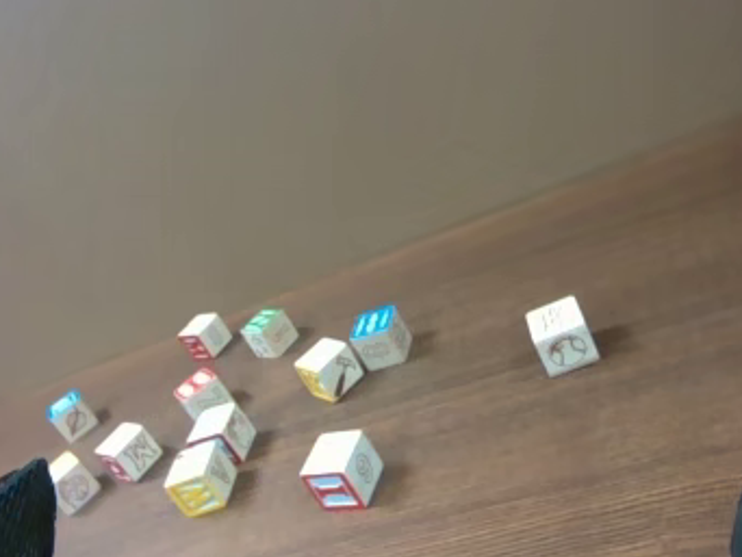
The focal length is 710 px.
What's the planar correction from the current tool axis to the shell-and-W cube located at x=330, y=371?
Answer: 4.5 centimetres left, 20.1 centimetres down
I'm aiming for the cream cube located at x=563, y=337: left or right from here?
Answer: right
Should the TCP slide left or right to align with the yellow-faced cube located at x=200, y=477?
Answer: left
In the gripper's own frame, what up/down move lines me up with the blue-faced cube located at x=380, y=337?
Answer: 18.0 centimetres down
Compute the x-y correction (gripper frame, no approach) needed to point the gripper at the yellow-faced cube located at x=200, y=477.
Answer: 11.9 centimetres left, 23.1 centimetres down
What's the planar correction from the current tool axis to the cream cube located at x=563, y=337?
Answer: 9.0 centimetres right, 13.3 centimetres down
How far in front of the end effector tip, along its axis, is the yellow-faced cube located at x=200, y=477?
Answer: 25.5 centimetres
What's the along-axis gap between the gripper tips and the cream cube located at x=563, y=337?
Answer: 25.9 centimetres
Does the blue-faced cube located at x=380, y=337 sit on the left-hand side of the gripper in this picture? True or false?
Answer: true
